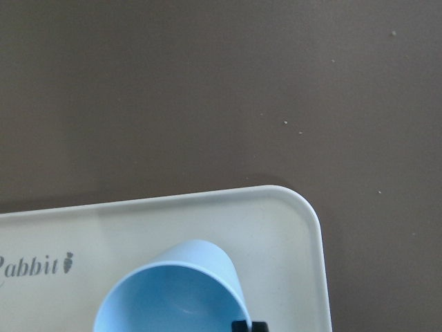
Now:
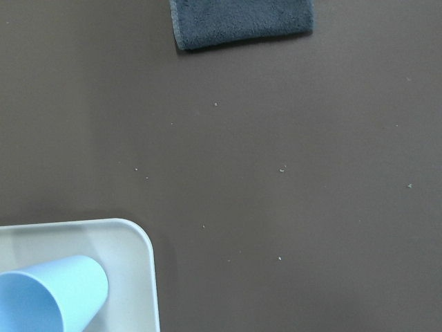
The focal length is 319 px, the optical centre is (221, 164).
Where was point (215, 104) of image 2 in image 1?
[393, 32]
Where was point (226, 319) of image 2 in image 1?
[412, 307]
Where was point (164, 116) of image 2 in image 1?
[323, 51]
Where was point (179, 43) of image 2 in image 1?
out of view
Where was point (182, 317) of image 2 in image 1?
[353, 307]
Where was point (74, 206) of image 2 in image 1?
[202, 173]
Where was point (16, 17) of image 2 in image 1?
out of view
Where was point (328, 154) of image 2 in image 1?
out of view
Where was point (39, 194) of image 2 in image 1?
[152, 160]
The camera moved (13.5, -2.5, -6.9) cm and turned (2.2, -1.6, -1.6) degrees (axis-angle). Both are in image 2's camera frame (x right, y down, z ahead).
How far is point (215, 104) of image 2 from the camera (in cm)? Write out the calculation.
Same point in image 1: (393, 32)
Lens distortion: small
Corrected for the turn = (393, 32) rotated by (-2.2, 1.6, 1.6) degrees = (405, 49)
Parallax in x = 405 − 215 = 190 px
Pixels from centre = 405 − 221 = 184 px
Depth = (focal length × move right − pixels from centre × move ahead) ÷ parallax = (319 × 13.5 − 184 × (-6.9)) ÷ 190 = (4306.5 − (-1269.6)) ÷ 190 = 5576.1 ÷ 190 = 29.3 cm
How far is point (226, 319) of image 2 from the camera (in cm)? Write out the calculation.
Same point in image 1: (412, 307)
Lens distortion: small
Corrected for the turn = (412, 307) rotated by (-2.2, 1.6, 1.6) degrees = (424, 330)
Parallax in x = 424 − 226 = 198 px
Pixels from centre = 424 − 221 = 203 px
Depth = (focal length × move right − pixels from centre × move ahead) ÷ parallax = (319 × 13.5 − 203 × (-6.9)) ÷ 198 = (4306.5 − (-1400.7)) ÷ 198 = 5707.2 ÷ 198 = 28.8 cm
